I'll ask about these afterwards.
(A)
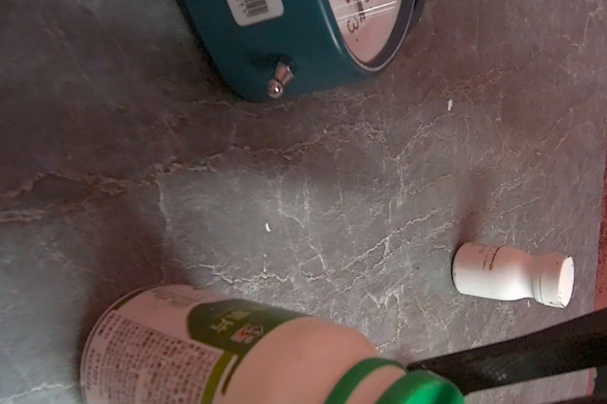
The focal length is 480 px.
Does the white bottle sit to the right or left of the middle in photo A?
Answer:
Right.
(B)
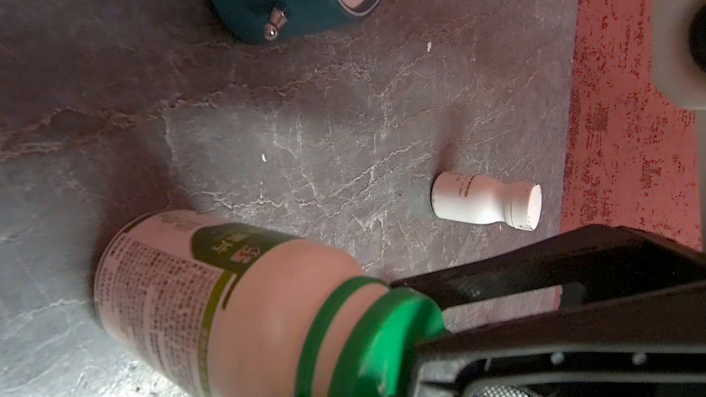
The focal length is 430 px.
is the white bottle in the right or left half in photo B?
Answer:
Right.
